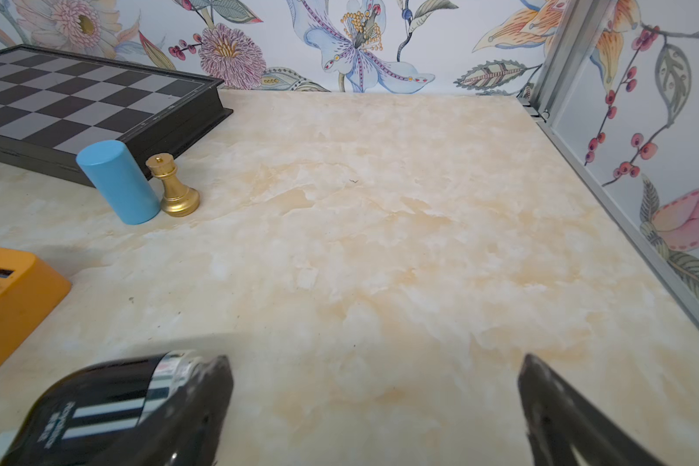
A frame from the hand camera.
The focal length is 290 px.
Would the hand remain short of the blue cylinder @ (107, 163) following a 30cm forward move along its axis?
no
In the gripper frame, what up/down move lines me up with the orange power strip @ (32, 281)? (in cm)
2.8cm down
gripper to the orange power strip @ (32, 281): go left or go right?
left
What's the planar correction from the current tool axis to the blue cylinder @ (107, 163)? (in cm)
18.9cm to the left, 2.3cm up
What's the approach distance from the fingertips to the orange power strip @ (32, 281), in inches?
about 3.0in
